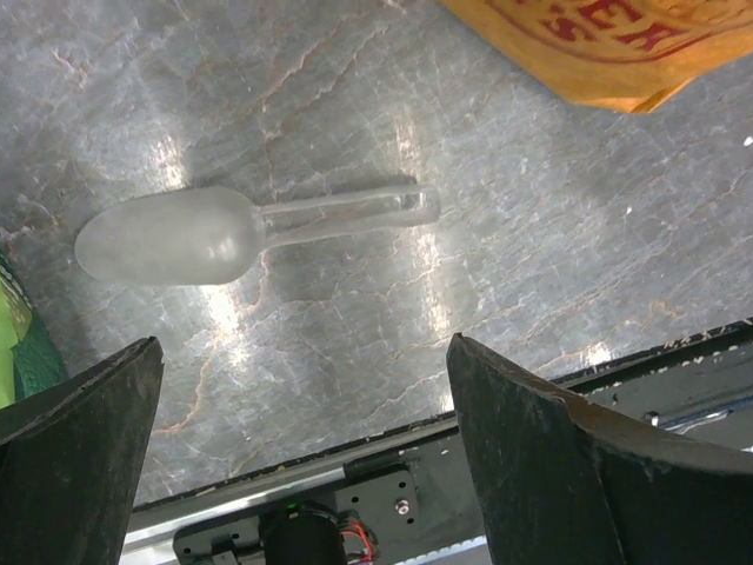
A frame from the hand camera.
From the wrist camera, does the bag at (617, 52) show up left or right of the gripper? right
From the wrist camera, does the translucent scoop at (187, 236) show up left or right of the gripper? left
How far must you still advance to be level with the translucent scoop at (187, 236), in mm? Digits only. 153
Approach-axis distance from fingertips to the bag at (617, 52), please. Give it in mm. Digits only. 132
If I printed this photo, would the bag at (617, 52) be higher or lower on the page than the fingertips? higher
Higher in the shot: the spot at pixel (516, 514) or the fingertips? the fingertips
